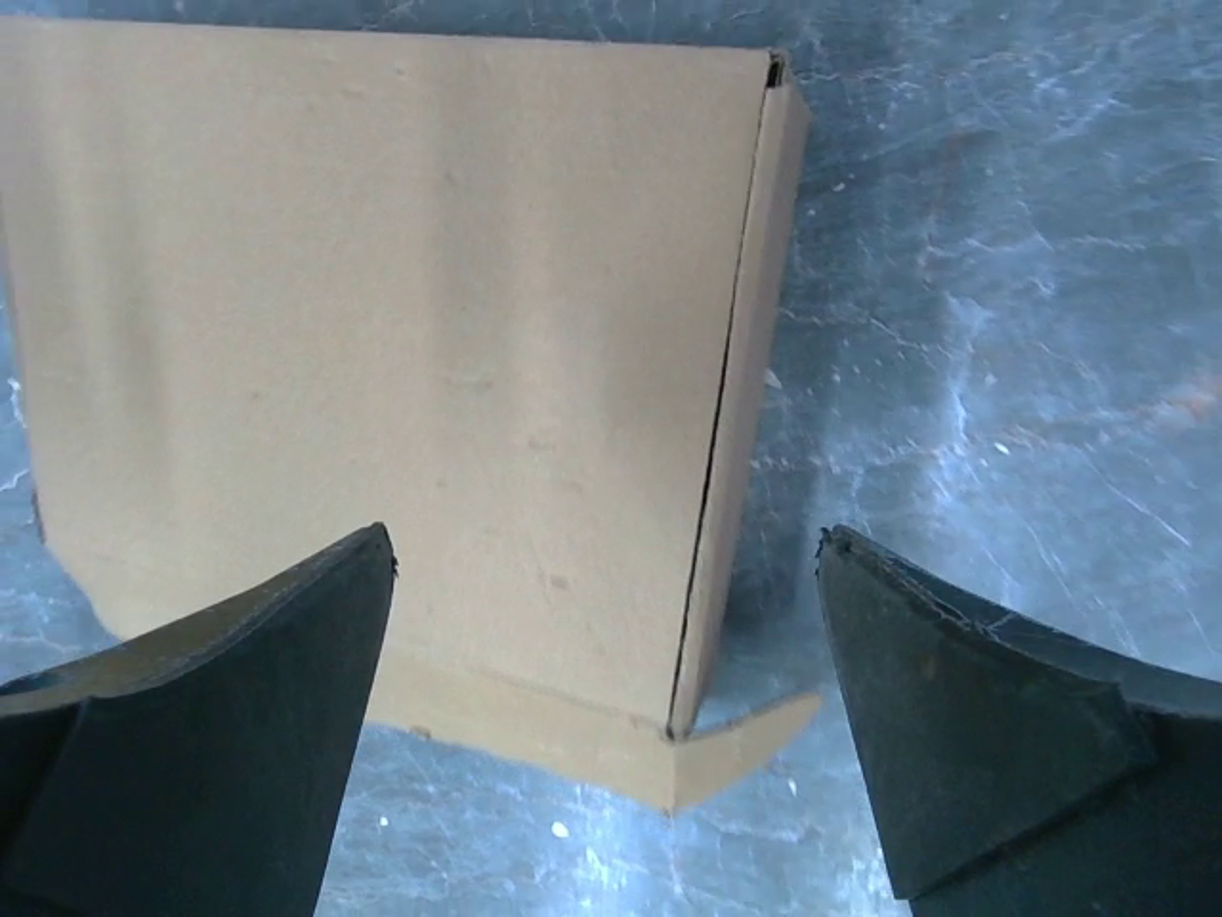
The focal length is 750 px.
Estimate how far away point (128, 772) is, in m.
0.068
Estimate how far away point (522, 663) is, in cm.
23.3
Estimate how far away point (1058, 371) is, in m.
0.219
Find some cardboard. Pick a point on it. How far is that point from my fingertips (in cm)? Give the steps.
Where the fingertips would meet: at (601, 545), depth ≈ 14.9 cm
Cardboard: at (443, 287), depth ≈ 20.5 cm
Forward = object depth − fingertip depth = 20.5 − 14.9 = 5.6 cm
Right of the fingertips ≈ -4.4 cm
Down from the fingertips ≈ -6.4 cm
Distance = √(forward² + right² + down²) = √(5.6² + (-4.4)² + (-6.4)²) = 9.6 cm
